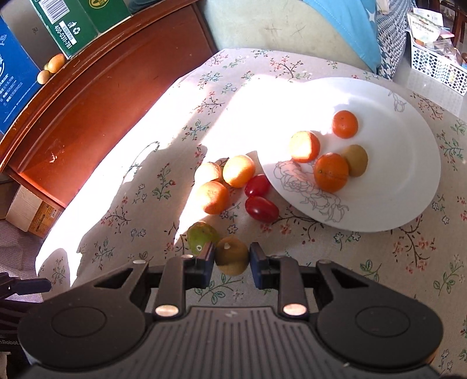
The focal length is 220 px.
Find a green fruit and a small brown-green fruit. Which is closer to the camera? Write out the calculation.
Green fruit: pixel (201, 234), depth ≈ 17.9 cm
Small brown-green fruit: pixel (231, 261), depth ≈ 13.2 cm
Depths: 13.2 < 17.9
Closer: small brown-green fruit
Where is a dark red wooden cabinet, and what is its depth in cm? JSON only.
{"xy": [96, 110], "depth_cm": 28.5}
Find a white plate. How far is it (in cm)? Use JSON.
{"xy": [393, 186], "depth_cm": 15.9}
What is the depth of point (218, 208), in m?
0.196
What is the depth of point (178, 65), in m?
0.355
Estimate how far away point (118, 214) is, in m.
0.255
